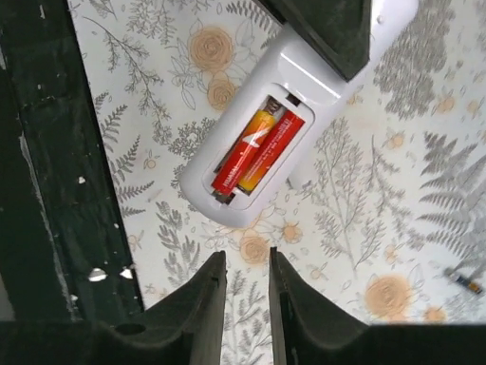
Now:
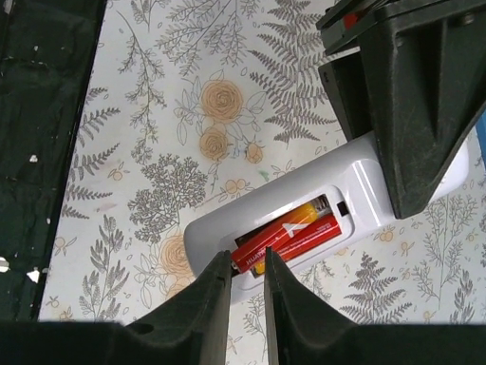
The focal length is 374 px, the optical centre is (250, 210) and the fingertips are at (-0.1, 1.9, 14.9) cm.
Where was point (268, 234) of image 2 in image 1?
[236, 153]
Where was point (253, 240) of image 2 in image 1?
[226, 164]
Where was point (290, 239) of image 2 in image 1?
[258, 149]
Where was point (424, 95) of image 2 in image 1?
out of view
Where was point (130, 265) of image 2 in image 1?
[197, 236]
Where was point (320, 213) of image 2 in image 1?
[277, 114]
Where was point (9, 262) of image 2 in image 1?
[104, 270]
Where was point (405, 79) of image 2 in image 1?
out of view
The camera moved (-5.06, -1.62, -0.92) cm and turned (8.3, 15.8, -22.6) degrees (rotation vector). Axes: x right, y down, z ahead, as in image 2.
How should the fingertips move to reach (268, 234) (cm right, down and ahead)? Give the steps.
Match in image 1: (236, 153)
Lens distortion: small
Without the rotation = (236, 153) rotated by (-8.3, -15.8, 22.6) degrees = (146, 184)
Disparity in x = 146 − 268 = -122 px
Pixels from centre = 146 − 250 = -104 px
Depth = (focal length × move right − pixels from centre × move ahead) ÷ disparity = (374 × (-5.06) − (-104) × (-0.92)) ÷ (-122) = (-1892.44 − 95.68) ÷ (-122) = -1988.12 ÷ (-122) = 16.3 cm
Right of the camera = (x − centre x) × depth ÷ focal length = (268 − 250) × 16.3 ÷ 374 = 0.8 cm
Down from the camera = (y − centre y) × depth ÷ focal length = (234 − 210) × 16.3 ÷ 374 = 1.0 cm
From the fingertips = (right, down, depth) − fingertips = (0.8, 1.0, 16.3) − (-0.1, 1.9, 14.9) = (0.9, -0.9, 1.4) cm
Is that point where the fingertips would close? no
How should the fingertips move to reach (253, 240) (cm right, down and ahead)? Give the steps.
Match in image 1: (226, 164)
Lens distortion: small
Without the rotation = (226, 164) rotated by (-8.3, -15.8, 22.6) degrees = (131, 190)
Disparity in x = 131 − 253 = -122 px
Pixels from centre = 131 − 250 = -119 px
Depth = (focal length × move right − pixels from centre × move ahead) ÷ disparity = (374 × (-5.06) − (-119) × (-0.92)) ÷ (-122) = (-1892.44 − 109.48) ÷ (-122) = -2001.92 ÷ (-122) = 16.4 cm
Right of the camera = (x − centre x) × depth ÷ focal length = (253 − 250) × 16.4 ÷ 374 = 0.1 cm
Down from the camera = (y − centre y) × depth ÷ focal length = (240 − 210) × 16.4 ÷ 374 = 1.3 cm
From the fingertips = (right, down, depth) − fingertips = (0.1, 1.3, 16.4) − (-0.1, 1.9, 14.9) = (0.2, -0.6, 1.5) cm
Is that point where the fingertips would close? maybe
